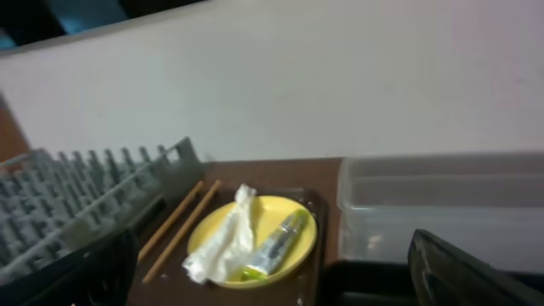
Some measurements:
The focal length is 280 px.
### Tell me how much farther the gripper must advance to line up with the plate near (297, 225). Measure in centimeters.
23.9cm

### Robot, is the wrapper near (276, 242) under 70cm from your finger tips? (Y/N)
Y

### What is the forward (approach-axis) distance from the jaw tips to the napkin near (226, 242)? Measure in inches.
8.9in

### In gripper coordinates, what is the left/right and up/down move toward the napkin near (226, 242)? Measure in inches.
left by 2.4in and down by 8.1in

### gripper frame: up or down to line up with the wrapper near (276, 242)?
down

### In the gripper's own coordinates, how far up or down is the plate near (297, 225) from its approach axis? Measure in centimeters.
down by 18.5cm

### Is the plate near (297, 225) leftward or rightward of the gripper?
right

